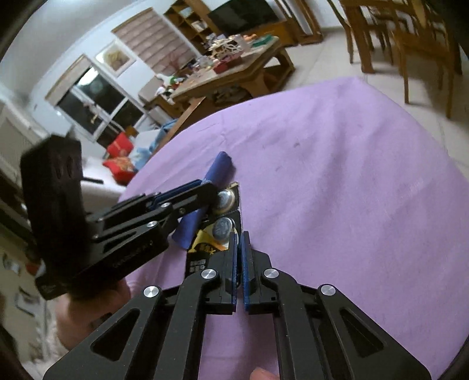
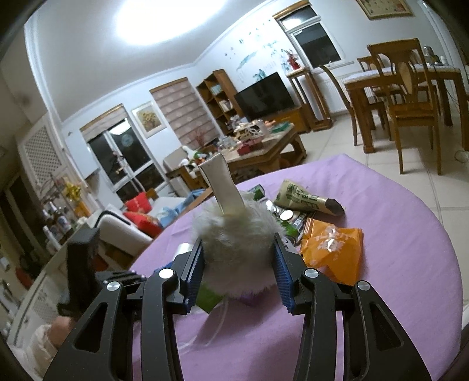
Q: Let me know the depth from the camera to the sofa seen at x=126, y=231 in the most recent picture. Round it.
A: 85 cm
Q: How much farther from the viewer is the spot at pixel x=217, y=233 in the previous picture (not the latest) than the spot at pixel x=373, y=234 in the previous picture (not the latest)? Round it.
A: 7 cm
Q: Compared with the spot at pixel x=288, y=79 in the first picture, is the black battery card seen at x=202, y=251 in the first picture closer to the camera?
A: Yep
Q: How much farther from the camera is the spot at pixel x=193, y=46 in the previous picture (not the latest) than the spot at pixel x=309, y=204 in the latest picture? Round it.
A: 270 cm
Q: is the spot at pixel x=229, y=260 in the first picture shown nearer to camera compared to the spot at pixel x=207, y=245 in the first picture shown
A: Yep
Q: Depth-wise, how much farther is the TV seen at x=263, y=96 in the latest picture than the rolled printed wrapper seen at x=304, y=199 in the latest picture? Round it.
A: 285 cm
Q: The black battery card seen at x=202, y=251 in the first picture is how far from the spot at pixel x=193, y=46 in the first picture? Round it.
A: 453 cm
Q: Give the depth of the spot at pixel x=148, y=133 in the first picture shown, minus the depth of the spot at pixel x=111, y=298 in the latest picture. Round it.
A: 184 cm
